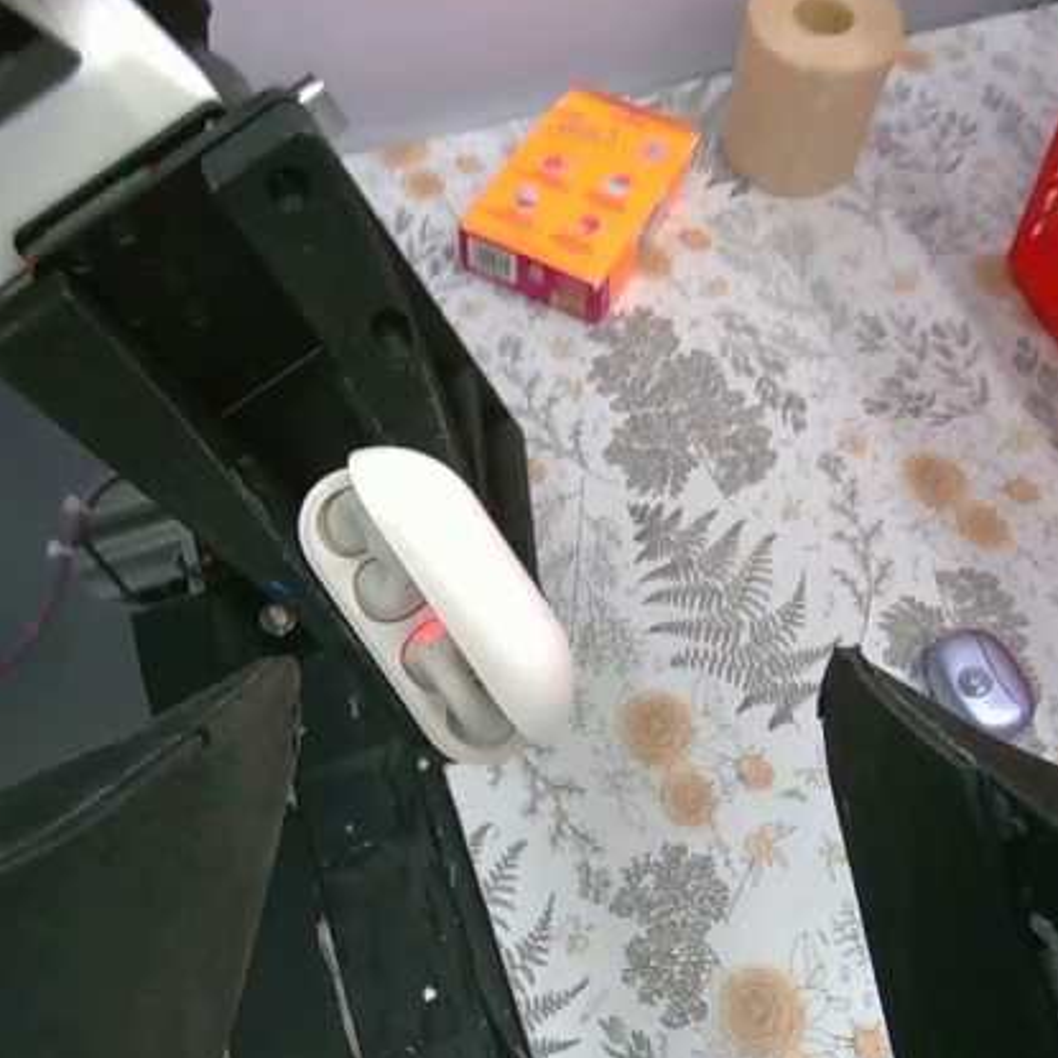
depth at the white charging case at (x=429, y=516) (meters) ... 0.181
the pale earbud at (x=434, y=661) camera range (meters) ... 0.192
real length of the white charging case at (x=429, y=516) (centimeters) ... 6.1
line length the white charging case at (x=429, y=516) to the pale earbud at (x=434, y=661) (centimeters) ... 3.0
